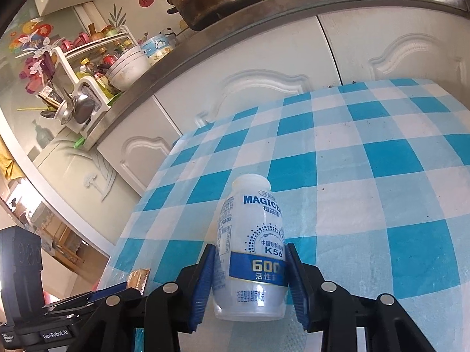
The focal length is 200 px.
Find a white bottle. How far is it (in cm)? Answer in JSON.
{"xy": [250, 280], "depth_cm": 9.2}
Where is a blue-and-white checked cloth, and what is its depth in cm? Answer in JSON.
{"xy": [391, 185], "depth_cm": 14.9}
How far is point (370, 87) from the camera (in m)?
0.28
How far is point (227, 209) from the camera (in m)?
0.12
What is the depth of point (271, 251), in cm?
10.3
